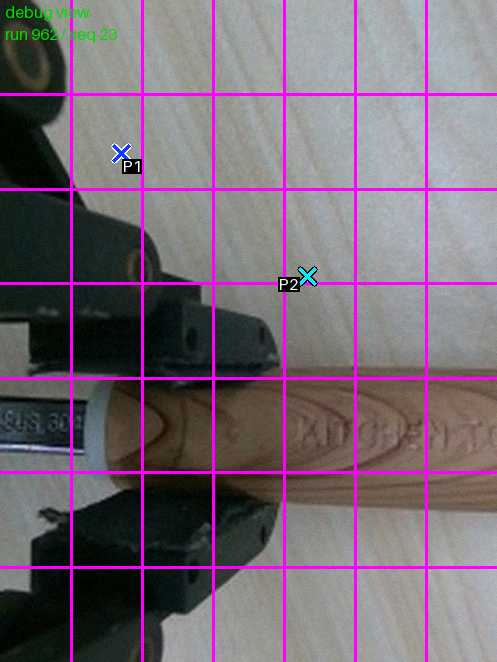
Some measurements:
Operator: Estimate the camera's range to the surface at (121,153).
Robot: 12.9 centimeters
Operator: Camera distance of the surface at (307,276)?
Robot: 12.4 centimeters
